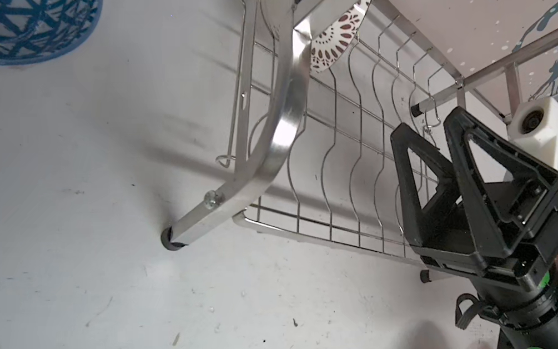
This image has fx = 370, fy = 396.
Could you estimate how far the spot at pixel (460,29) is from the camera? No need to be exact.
About 627 mm.

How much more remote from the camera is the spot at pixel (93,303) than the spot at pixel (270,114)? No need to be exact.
The spot at pixel (93,303) is 60 mm farther back.

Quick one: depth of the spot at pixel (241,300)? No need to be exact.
Approximately 302 mm.

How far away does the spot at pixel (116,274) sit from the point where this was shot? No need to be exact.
The depth is 264 mm.

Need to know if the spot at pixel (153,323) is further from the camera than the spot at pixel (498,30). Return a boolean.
False

